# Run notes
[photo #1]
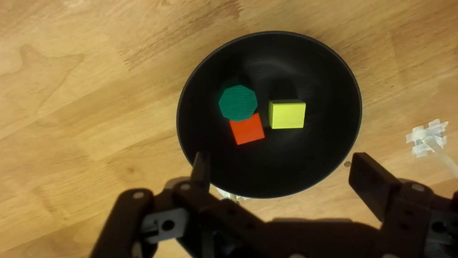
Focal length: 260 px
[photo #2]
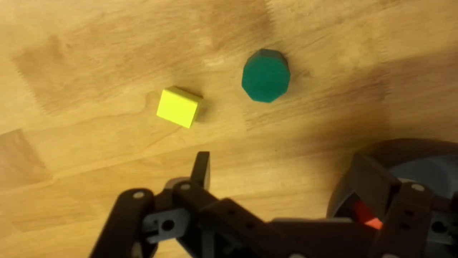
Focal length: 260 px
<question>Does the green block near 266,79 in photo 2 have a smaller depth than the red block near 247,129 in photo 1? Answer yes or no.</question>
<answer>yes</answer>
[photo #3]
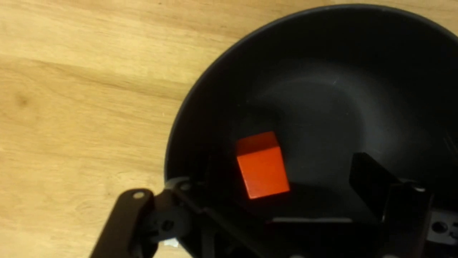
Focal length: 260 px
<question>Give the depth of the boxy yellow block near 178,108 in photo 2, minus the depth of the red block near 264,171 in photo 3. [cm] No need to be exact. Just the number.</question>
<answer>8</answer>
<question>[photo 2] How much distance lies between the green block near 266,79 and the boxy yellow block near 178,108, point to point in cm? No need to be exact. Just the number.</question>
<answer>9</answer>
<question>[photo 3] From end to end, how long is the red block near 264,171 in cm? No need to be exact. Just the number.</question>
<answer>4</answer>
